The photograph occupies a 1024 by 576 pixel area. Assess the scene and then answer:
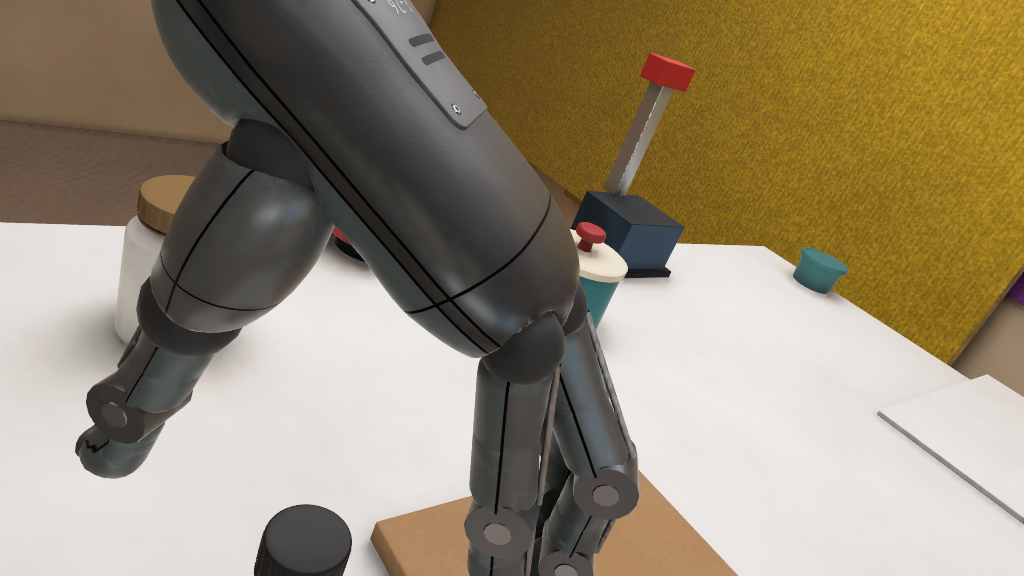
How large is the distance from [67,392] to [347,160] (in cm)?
46.5

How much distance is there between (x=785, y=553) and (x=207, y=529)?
487 mm

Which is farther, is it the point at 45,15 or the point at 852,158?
the point at 45,15

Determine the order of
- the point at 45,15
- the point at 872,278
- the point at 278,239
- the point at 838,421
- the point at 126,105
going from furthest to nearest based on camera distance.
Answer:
1. the point at 126,105
2. the point at 45,15
3. the point at 872,278
4. the point at 838,421
5. the point at 278,239

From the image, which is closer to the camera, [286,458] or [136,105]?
[286,458]

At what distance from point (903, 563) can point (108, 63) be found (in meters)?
2.83

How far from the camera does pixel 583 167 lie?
7.979ft

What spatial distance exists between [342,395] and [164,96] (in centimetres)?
255.2

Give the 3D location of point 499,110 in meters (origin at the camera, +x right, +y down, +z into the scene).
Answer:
(-0.051, -0.717, 2.778)

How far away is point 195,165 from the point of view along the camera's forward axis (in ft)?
8.70

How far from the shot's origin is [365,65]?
145mm

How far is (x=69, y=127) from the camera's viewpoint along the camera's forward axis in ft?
8.39

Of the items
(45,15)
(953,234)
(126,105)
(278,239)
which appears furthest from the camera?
(126,105)

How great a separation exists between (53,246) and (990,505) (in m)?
1.07

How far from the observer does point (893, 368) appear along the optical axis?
1138 millimetres

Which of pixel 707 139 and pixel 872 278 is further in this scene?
pixel 707 139

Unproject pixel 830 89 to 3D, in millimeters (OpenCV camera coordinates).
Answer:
(818, -510, 1766)

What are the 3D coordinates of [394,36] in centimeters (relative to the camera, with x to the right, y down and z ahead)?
(-2.6, -5.7, 15.4)

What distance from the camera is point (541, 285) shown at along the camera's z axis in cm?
15.7

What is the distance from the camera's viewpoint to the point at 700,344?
952mm

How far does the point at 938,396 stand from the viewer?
3.531 feet

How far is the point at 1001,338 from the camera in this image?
60.94 inches

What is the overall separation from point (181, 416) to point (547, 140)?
7.177ft
